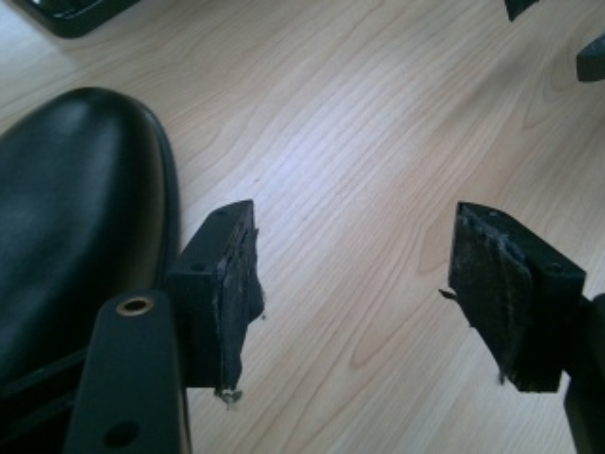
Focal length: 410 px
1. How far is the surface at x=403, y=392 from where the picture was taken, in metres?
0.185
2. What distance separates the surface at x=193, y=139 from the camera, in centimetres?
21.9
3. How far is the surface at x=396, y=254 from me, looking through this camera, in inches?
8.3
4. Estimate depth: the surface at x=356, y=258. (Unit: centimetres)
20.6
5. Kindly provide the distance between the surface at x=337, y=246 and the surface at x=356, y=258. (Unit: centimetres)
1.1
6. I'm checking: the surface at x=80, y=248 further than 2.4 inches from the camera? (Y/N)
Y
